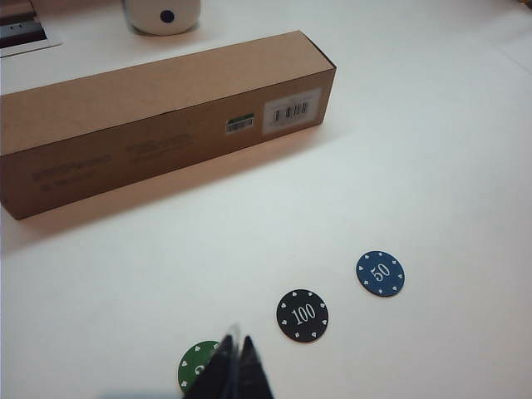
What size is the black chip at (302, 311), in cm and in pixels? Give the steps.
Real size ≈ 3.8 cm
Endpoints: (302, 289), (302, 342)
Size in pixels = 342 - 289 = 53 px
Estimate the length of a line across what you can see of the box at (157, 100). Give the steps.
Real size ≈ 9.1 cm
Endpoints: (146, 64), (179, 168)
Size in pixels = sqrt((179 - 146)^2 + (168 - 64)^2) = 109 px
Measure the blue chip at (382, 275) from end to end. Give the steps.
Real size ≈ 3.8 cm
Endpoints: (363, 256), (398, 292)
Size in pixels = sqrt((398 - 363)^2 + (292 - 256)^2) = 50 px
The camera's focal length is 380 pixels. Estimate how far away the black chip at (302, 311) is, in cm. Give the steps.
Depth = focal length * real size / size in pixels = 380 * 3.8 / 53 = 27.2 cm
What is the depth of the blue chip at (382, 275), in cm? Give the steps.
Depth = focal length * real size / size in pixels = 380 * 3.8 / 50 = 28.9 cm
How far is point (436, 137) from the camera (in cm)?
40.1
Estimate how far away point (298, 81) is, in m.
0.33
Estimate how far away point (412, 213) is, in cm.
34.2
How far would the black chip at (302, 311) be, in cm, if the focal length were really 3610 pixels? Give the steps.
Depth = focal length * real size / size in pixels = 3610 * 3.8 / 53 = 258.8 cm
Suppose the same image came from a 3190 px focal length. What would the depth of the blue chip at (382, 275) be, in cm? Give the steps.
Depth = focal length * real size / size in pixels = 3190 * 3.8 / 50 = 242.4 cm
